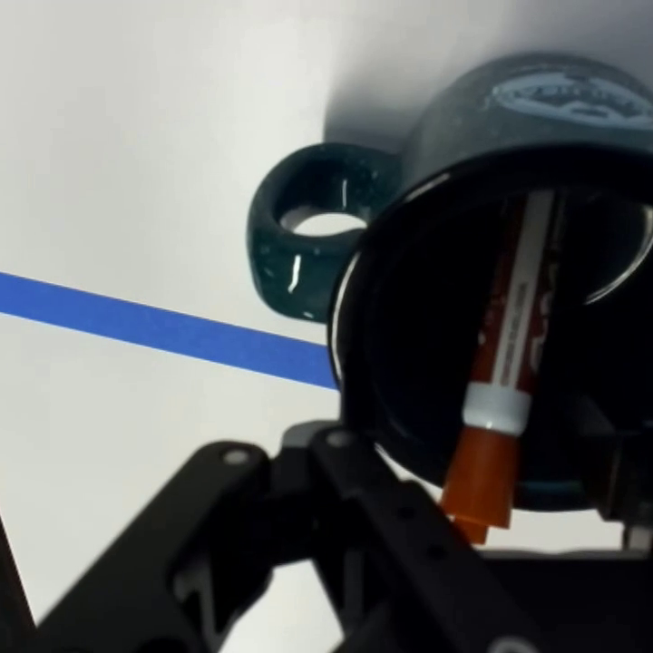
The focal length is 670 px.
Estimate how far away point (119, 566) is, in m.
0.09
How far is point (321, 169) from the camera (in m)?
0.20
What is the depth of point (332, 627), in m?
0.41
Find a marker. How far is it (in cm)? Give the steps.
Location: (510, 336)
Edges: (474, 359), (536, 372)
Size in the image = √((536 − 474)² + (372 − 359)²) = 63 px
Physical size ≈ 1.6 cm
Distance from the camera = focal length × physical size / size in the image = 670 × 1.6 / 63 = 17.0 cm
